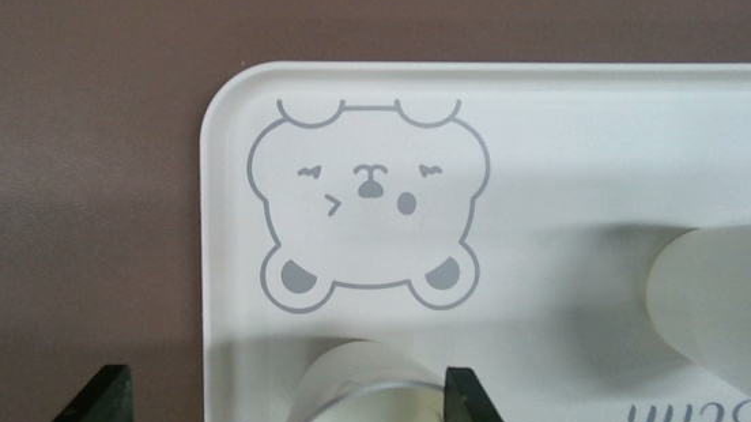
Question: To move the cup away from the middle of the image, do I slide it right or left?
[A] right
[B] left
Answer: [A] right

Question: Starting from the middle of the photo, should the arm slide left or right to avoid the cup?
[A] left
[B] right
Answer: [A] left

